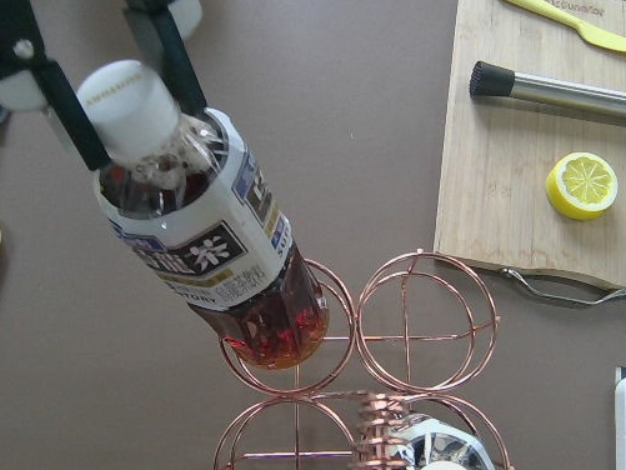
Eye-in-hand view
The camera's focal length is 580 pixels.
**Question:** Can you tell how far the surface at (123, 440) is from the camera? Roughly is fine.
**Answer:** 45 centimeters

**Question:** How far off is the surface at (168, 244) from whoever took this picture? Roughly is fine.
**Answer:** 26 centimeters

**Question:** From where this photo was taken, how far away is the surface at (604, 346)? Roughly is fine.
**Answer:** 50 centimeters

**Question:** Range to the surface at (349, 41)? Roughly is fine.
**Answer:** 60 centimeters

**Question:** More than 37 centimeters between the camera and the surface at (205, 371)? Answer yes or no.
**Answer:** yes

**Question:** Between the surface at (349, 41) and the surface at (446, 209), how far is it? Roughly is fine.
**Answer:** 21 centimeters

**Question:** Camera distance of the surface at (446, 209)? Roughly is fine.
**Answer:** 52 centimeters

